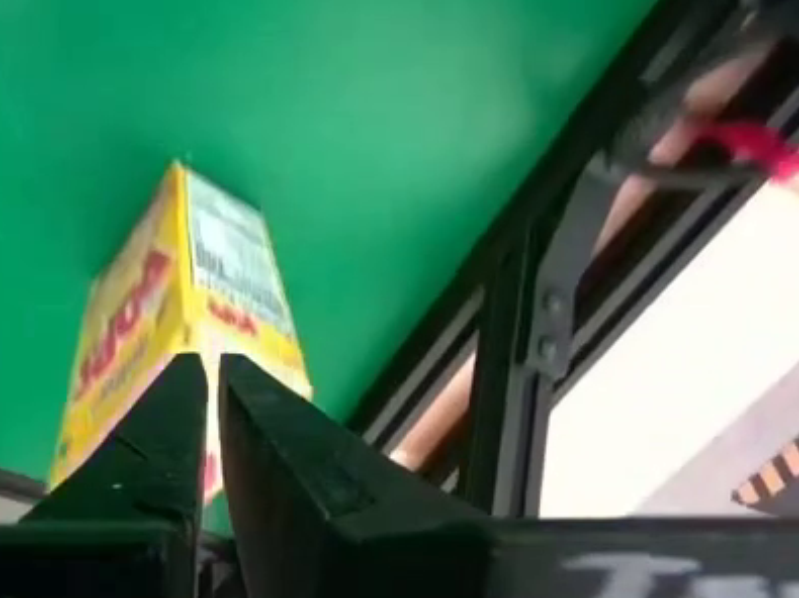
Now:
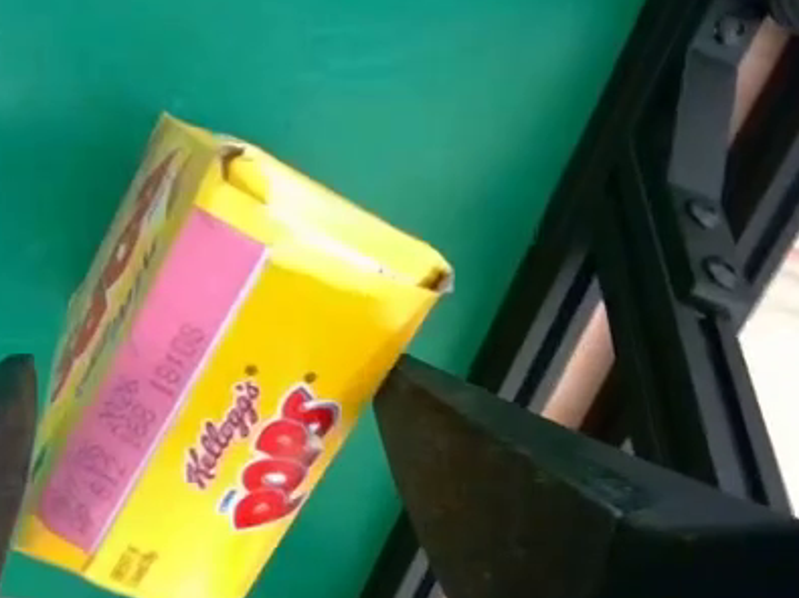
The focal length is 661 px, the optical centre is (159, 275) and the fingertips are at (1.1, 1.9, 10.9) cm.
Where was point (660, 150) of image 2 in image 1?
[543, 245]
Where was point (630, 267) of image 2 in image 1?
[498, 328]
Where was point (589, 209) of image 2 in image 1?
[493, 270]
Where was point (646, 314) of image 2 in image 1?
[496, 365]
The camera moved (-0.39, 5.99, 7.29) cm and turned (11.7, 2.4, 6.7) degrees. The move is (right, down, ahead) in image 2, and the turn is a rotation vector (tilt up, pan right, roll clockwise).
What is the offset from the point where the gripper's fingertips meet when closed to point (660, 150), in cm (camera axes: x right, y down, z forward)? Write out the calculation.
Same point in image 1: (543, 245)
Lens distortion: small
Without the rotation = (543, 245) rotated by (-11.7, -2.4, -6.7) degrees = (510, 337)
Parallax in y = 337 − 150 = 187 px
Pixels from centre = 337 − 275 = 62 px
Depth = (focal length × move down − pixels from centre × move ahead) ÷ parallax = (661 × 5.99 − 62 × 7.29) ÷ 187 = (3959.39 − 451.98) ÷ 187 = 3507.41 ÷ 187 = 18.8 cm
Right of the camera ≈ 14.5 cm
Down from the camera ≈ -3.6 cm
Offset = (right, down, depth) − fingertips = (14.5, -3.6, 18.8) − (1.1, 1.9, 10.9) = (13.4, -5.5, 7.9) cm
Between the fingers? no
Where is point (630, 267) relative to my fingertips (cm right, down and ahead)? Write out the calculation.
Same point in image 1: (498, 328)
Lens distortion: small
Without the rotation = (498, 328) rotated by (-11.7, -2.4, -6.7) degrees = (486, 426)
Parallax in y = 426 − 267 = 159 px
Pixels from centre = 426 − 275 = 151 px
Depth = (focal length × move down − pixels from centre × move ahead) ÷ parallax = (661 × 5.99 − 151 × 7.29) ÷ 159 = (3959.39 − 1100.79) ÷ 159 = 2858.6 ÷ 159 = 18.0 cm
Right of the camera ≈ 13.0 cm
Down from the camera ≈ -0.2 cm
Offset = (right, down, depth) − fingertips = (13.0, -0.2, 18.0) − (1.1, 1.9, 10.9) = (11.9, -2.1, 7.1) cm
Between the fingers? no
